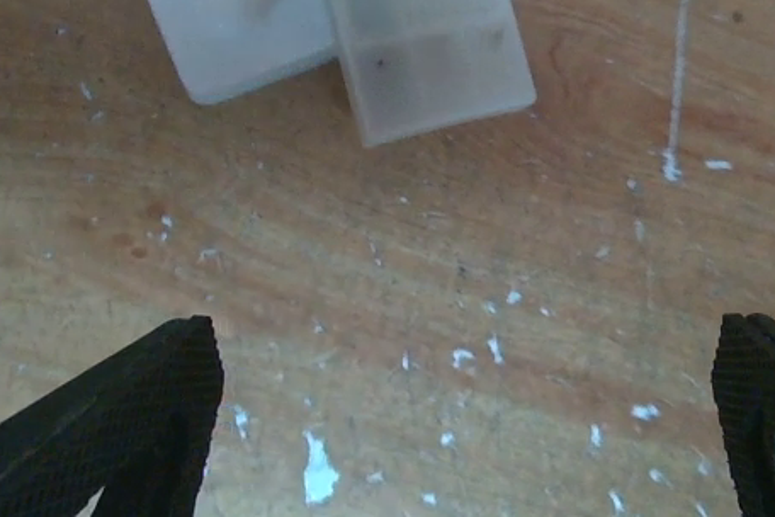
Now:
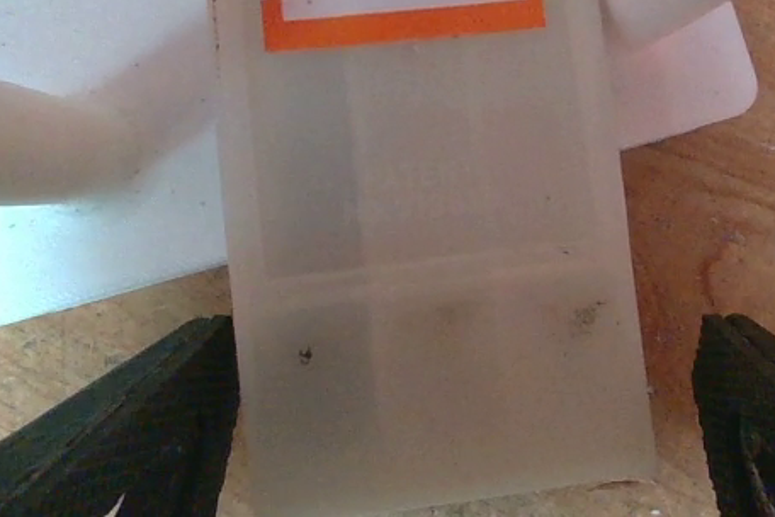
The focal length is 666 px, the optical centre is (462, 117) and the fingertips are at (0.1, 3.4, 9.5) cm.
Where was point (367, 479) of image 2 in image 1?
[412, 112]
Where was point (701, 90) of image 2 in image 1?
out of view
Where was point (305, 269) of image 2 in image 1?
[373, 28]
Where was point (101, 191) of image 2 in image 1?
[251, 23]
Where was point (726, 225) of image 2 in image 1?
[559, 30]
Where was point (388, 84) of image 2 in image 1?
out of view
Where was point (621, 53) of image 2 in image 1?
out of view
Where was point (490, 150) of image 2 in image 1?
out of view
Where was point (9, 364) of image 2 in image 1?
[192, 135]
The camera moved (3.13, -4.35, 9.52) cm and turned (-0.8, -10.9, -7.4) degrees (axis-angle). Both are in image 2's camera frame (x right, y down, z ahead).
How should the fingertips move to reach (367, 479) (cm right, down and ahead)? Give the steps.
Match in image 1: (412, 112)
Lens distortion: small
Without the rotation = (412, 112) rotated by (0.8, 10.9, 7.4) degrees = (540, 104)
Shift in y = 104 − 479 = -375 px
Pixels from centre = 104 − 117 = -13 px
Depth = (focal length × move down − pixels from centre × move ahead) / shift = (666 × (-4.35) − (-13) × 9.52) / (-375) = (-2897.1 − (-123.76)) / (-375) = -2773.34 / (-375) = 7.4 cm
Right of the camera = (x − centre x) × depth / focal length = (367 − 462) × 7.4 / 666 = -1.1 cm
Down from the camera = (y − centre y) × depth / focal length = (479 − 117) × 7.4 / 666 = 4.0 cm
Offset = (right, down, depth) − fingertips = (-1.1, 4.0, 7.4) − (0.1, 3.4, 9.5) = (-1.2, 0.6, -2.1) cm
If I closed now, would that point be between the fingertips? yes
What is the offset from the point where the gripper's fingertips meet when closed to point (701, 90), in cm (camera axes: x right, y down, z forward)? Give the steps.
Match in image 1: out of view, so can't triangulate
Depth ≈ 10.2 cm
Right of the camera = (x − centre x) × depth / focal length = (701 − 462) × 10.2 / 666 = 3.7 cm
Down from the camera = (y − centre y) × depth / focal length = (90 − 117) × 10.2 / 666 = -0.4 cm
Offset = (right, down, depth) − fingertips = (3.7, -0.4, 10.2) − (0.1, 3.4, 9.5) = (3.6, -3.8, 0.7) cm
If I closed now, would that point be between the fingertips? no
